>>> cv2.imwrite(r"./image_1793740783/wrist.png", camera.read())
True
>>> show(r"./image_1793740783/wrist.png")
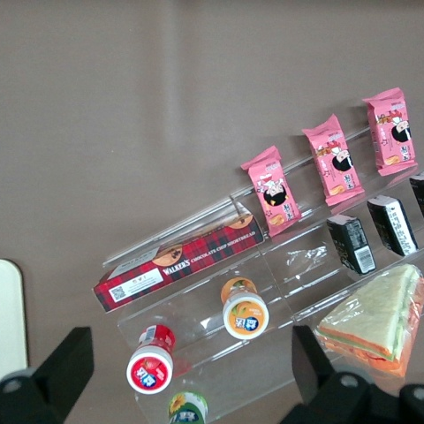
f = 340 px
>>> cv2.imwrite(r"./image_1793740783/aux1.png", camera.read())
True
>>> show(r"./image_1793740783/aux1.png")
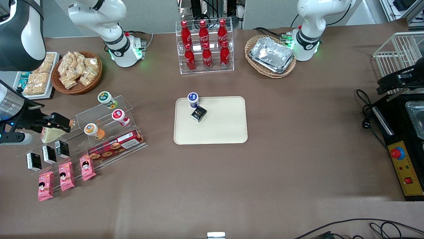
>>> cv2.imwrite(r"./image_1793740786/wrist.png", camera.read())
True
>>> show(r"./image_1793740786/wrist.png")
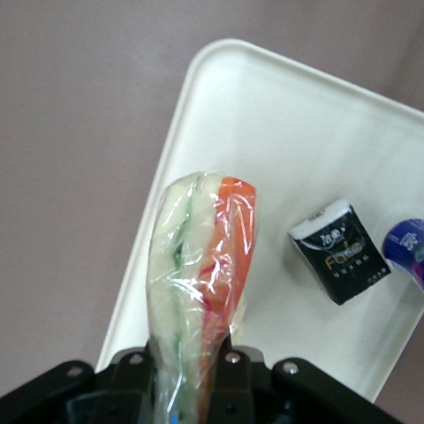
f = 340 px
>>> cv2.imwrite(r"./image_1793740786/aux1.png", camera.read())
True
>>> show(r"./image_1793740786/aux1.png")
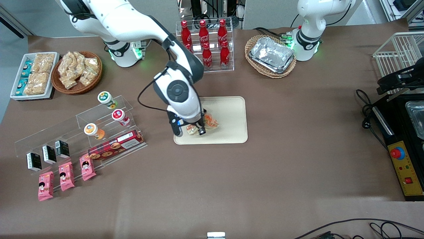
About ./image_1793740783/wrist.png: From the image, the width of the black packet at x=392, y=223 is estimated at 4.3cm.
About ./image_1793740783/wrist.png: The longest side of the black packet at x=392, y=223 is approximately 8.5cm.
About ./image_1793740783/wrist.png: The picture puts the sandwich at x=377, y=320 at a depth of 35.8cm.
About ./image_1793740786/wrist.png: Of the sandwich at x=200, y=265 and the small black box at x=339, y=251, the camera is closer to the sandwich.
